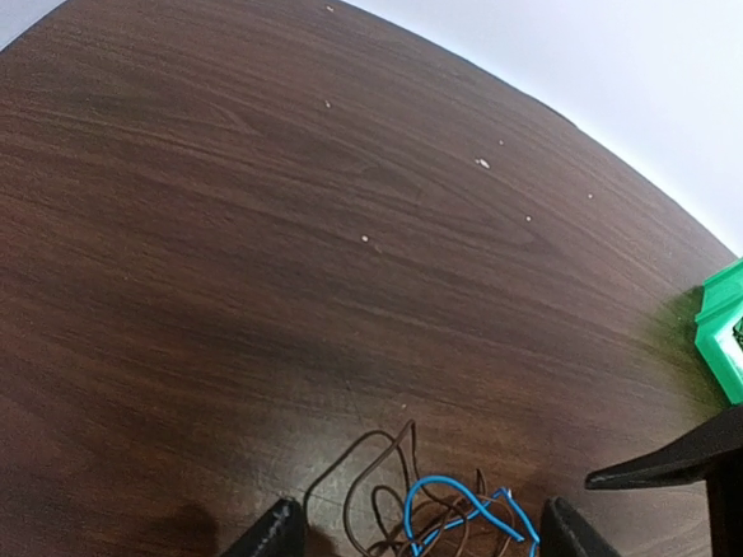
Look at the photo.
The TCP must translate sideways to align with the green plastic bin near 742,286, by 33.6cm right.
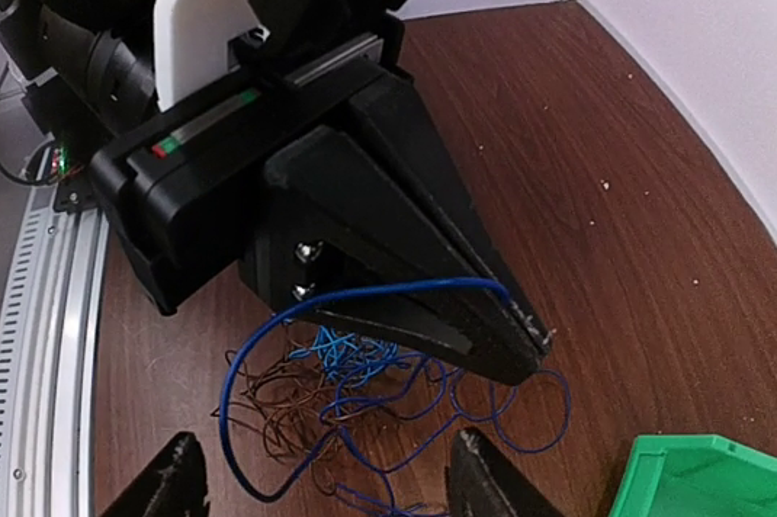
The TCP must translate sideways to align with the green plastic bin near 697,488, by 29.2cm right.
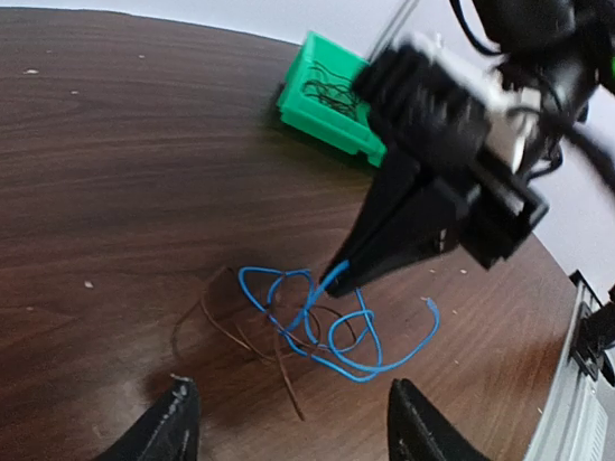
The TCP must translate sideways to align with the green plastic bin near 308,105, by 1.6cm right.
